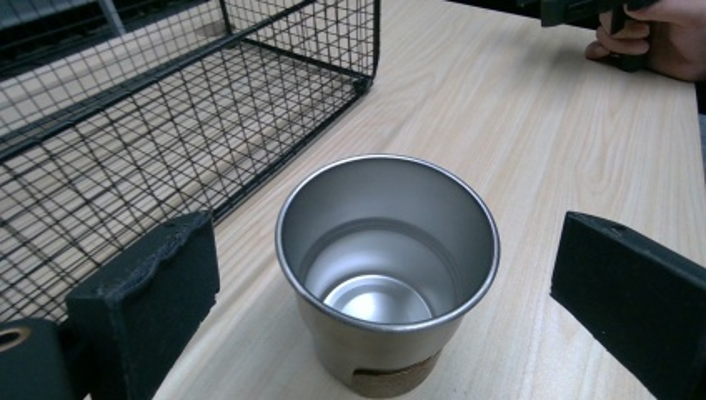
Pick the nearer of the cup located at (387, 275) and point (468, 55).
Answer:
The cup located at (387, 275)
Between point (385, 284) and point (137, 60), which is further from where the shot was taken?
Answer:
Point (137, 60)
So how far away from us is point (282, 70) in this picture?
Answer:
38.3 cm
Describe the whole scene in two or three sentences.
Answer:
A silver metal cup sits upright on a light wood-grain surface, with a black gripper jaw on either side of it. A black wire mesh basket is at the upper left. At the upper right, part of a person's hand is holding a dark object.
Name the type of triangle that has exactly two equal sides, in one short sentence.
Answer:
It is an isosceles triangle.
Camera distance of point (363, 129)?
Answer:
31.3 cm
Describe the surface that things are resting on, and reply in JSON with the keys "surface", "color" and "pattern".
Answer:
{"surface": "tabletop", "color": "light beige", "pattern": "wood grain"}
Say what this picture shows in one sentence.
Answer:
An empty-looking metal cup stands on a wooden-looking table between two dark gripper jaws, with a black wire mesh basket beside it.
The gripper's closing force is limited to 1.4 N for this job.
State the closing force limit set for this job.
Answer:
1.4 N
